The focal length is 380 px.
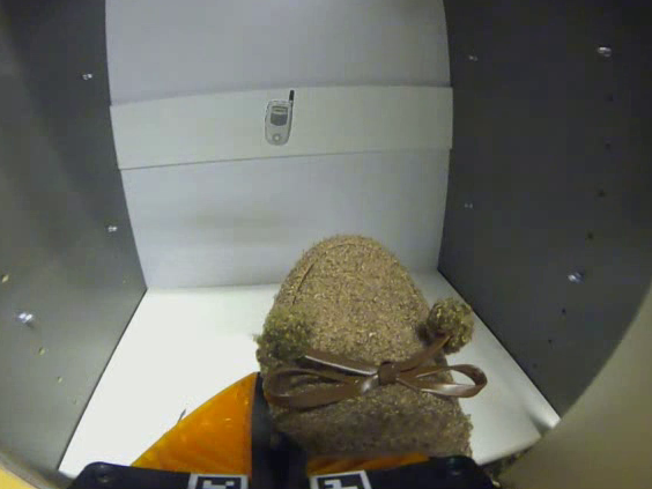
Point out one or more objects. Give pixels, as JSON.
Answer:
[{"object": "brown fuzzy shoe", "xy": [357, 340]}]

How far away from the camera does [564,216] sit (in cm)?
21.6

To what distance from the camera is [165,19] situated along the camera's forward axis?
278mm

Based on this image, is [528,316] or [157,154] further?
[157,154]

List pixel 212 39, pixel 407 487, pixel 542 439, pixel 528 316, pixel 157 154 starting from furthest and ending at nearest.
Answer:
1. pixel 157 154
2. pixel 212 39
3. pixel 528 316
4. pixel 542 439
5. pixel 407 487

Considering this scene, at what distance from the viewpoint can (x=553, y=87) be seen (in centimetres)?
19.8

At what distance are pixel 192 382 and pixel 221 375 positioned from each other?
24mm

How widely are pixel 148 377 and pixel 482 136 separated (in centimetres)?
36.7

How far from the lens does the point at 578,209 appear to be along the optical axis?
201 mm

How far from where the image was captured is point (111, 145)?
31.7cm

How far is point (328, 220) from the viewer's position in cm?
39.1

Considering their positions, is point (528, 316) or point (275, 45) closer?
point (528, 316)

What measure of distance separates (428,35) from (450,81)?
2.32 inches

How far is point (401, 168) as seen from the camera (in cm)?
37.6

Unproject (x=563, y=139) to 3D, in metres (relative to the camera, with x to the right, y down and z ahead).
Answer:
(0.158, -0.073, 0.204)

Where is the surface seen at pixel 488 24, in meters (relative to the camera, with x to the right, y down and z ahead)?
(0.144, -0.204, 0.246)

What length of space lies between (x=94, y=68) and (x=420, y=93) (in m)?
0.32

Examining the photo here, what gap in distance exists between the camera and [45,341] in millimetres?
193
